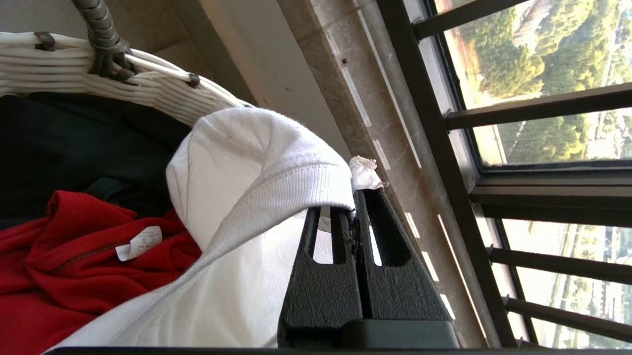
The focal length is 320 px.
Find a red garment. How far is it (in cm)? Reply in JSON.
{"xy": [74, 257], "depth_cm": 16.4}
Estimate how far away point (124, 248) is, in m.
0.180
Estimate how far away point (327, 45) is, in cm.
37.1
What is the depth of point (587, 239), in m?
0.448
